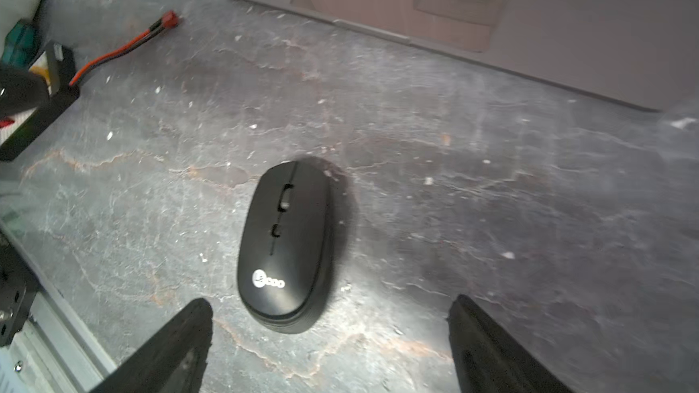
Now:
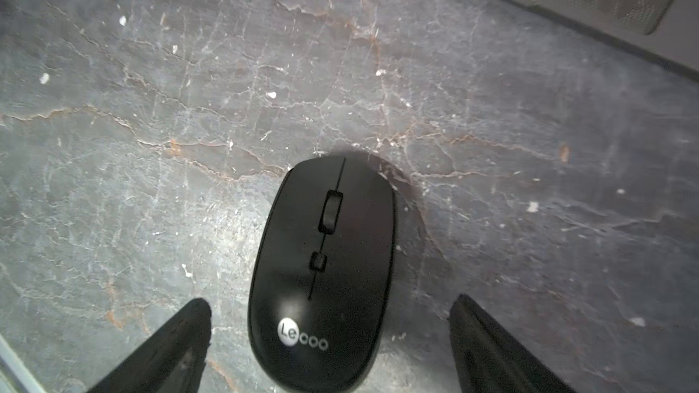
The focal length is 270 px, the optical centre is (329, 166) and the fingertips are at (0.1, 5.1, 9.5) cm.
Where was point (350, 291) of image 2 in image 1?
[298, 245]
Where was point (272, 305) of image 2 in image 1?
[249, 263]
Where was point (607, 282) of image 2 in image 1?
[484, 229]
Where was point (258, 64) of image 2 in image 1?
[244, 107]
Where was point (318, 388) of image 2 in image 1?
[280, 314]
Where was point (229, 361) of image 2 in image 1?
[233, 321]
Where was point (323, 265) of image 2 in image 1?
[280, 232]
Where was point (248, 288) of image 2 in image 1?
[238, 260]
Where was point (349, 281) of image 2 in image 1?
[296, 239]
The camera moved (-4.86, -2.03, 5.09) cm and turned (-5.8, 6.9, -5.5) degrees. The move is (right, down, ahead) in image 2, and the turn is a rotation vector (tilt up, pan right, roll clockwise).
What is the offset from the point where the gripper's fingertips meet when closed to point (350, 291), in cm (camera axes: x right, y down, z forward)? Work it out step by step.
Match in image 1: (298, 245)
Lens distortion: small
Without the rotation = (298, 245) rotated by (5.8, -6.9, 5.5) degrees = (259, 213)
Parallax in x = 259 - 350 = -91 px
Pixels from centre = 259 - 329 = -70 px
Depth = (focal length * move right - pixels from centre * move ahead) / parallax = (270 * (-4.86) - (-70) * 5.09) / (-91) = (-1312.2 - (-356.3)) / (-91) = -955.9 / (-91) = 10.5 cm
Right of the camera ≈ 0.8 cm
Down from the camera ≈ 4.5 cm
Offset = (right, down, depth) - fingertips = (0.8, 4.5, 10.5) - (0.1, 5.1, 9.5) = (0.7, -0.6, 1.0) cm
Would closing now pinch that exact spot? maybe
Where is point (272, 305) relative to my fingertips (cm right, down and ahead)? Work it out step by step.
Match in image 1: (249, 263)
Lens distortion: small
Without the rotation = (249, 263) rotated by (5.8, -6.9, 5.5) degrees = (207, 227)
Parallax in y = 227 - 305 = -78 px
Pixels from centre = 227 - 166 = 61 px
Depth = (focal length * move down - pixels from centre * move ahead) / parallax = (270 * (-2.03) - 61 * 5.09) / (-78) = (-548.1 - 310.49) / (-78) = -858.59 / (-78) = 11.0 cm
Right of the camera ≈ -2.3 cm
Down from the camera ≈ 5.3 cm
Offset = (right, down, depth) - fingertips = (-2.3, 5.3, 11.0) - (0.1, 5.1, 9.5) = (-2.4, 0.2, 1.5) cm
Would closing now pinch that exact spot? maybe
